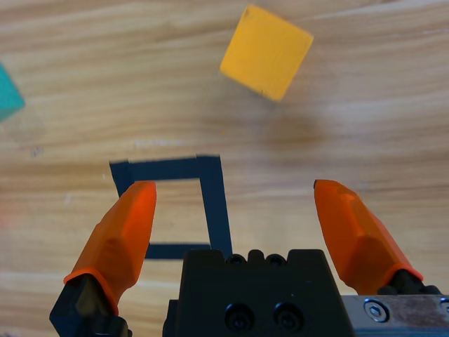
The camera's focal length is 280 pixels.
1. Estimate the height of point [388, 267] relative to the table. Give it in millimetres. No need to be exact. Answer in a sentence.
Relative to the table, the height of point [388, 267] is 119 millimeters.
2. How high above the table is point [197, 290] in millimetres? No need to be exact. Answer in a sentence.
Measured up from the table, point [197, 290] is at 151 millimeters.
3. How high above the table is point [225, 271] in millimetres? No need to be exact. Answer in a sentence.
Measured up from the table, point [225, 271] is at 143 millimeters.
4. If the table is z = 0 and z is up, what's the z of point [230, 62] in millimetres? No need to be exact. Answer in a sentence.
Point [230, 62] is 40 millimeters above the table.
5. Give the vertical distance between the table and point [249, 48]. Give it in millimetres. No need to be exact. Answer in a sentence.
Relative to the table, the height of point [249, 48] is 40 millimeters.
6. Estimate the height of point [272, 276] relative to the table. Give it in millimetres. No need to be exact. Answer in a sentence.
Relative to the table, the height of point [272, 276] is 142 millimeters.
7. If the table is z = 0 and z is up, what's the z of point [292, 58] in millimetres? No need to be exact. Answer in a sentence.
Point [292, 58] is 40 millimeters above the table.
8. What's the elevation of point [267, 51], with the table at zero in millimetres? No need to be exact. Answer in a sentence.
Measured up from the table, point [267, 51] is at 40 millimeters.
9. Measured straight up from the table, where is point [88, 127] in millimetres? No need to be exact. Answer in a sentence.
Measured up from the table, point [88, 127] is at 0 millimeters.
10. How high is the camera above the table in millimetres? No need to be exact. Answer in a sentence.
The camera is 203 millimeters above the table.
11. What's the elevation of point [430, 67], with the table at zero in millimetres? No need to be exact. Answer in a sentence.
Point [430, 67] is 0 millimeters above the table.
